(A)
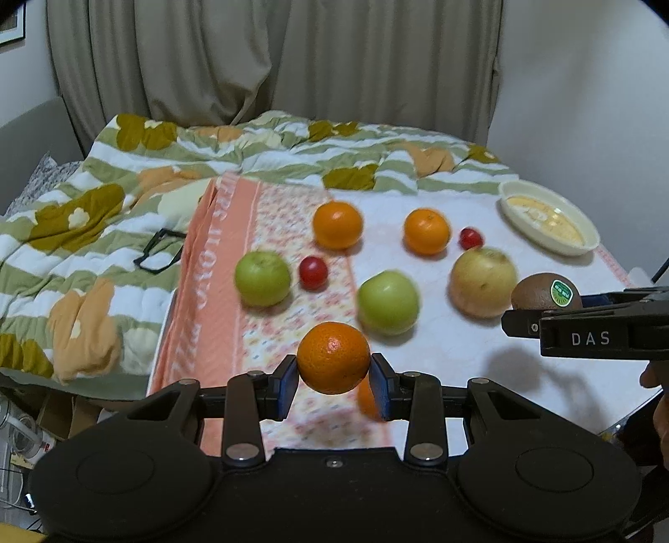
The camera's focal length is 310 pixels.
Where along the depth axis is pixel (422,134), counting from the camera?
~123.7 cm.
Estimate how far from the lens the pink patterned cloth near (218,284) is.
~30.5 cm.
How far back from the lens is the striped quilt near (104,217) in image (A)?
~69.4 cm.
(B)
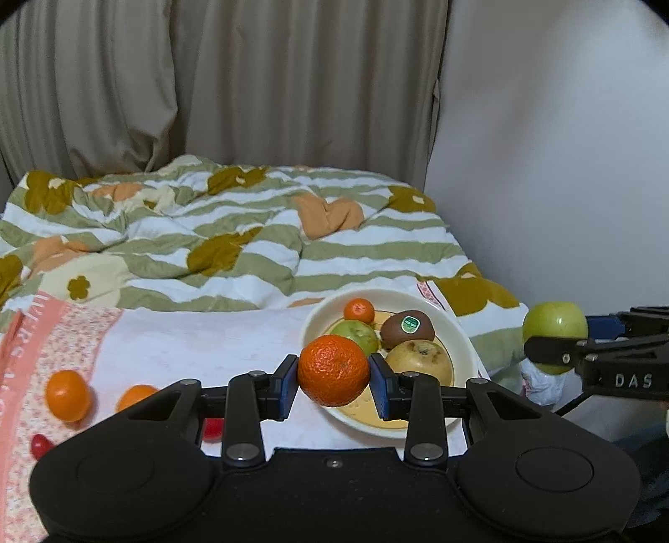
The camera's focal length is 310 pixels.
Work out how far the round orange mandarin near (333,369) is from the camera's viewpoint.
~13.2 cm.
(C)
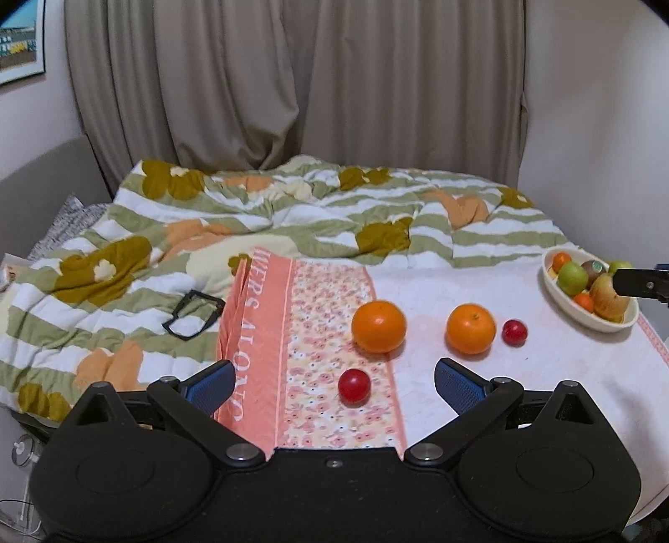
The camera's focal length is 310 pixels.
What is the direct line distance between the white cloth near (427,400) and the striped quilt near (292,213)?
~76.4 cm.
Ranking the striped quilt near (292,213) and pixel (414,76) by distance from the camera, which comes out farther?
Pixel (414,76).
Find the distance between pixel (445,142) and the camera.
~134.8 cm.
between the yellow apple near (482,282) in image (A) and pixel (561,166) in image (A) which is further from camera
Pixel (561,166) in image (A).
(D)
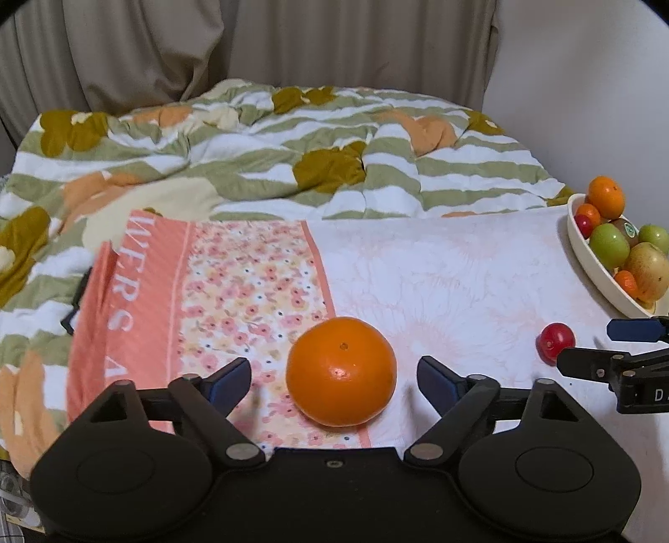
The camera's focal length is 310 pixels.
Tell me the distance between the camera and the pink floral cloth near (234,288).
~22.0 cm.
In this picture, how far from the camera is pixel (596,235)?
~24.4 cm.
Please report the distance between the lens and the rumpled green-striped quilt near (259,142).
~64.6 cm.
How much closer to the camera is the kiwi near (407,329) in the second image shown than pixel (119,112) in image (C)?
67.8 cm.
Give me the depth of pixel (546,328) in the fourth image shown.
~19.4 cm.
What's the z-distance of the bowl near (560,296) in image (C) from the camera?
~34.8 cm.
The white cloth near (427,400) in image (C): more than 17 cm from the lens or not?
Yes.
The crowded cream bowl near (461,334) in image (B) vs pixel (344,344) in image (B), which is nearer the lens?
Pixel (344,344) in image (B).
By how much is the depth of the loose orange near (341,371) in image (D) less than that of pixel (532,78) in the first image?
74.8 cm.
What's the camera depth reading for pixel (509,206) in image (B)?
~83.9 cm.
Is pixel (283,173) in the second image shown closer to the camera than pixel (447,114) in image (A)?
Yes.
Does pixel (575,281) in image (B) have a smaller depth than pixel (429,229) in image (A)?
No.
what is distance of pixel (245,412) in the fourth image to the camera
~16.8 cm.
